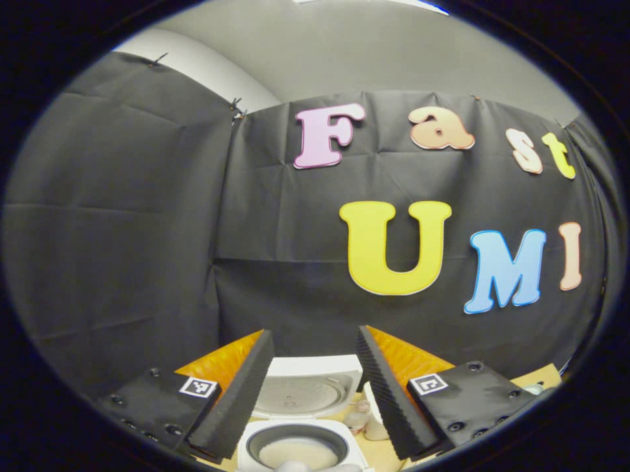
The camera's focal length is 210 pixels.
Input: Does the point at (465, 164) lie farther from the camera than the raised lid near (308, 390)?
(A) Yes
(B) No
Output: A
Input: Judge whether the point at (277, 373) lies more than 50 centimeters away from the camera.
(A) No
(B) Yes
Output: A
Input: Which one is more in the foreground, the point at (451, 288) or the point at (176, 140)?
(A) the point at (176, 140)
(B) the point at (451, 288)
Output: B
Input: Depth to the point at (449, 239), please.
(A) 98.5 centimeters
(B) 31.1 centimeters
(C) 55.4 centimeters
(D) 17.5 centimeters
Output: C
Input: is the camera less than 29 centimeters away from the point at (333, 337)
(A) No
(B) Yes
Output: A
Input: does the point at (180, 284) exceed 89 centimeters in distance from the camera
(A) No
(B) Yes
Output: A
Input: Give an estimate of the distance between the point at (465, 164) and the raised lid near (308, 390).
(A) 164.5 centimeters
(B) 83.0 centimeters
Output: B
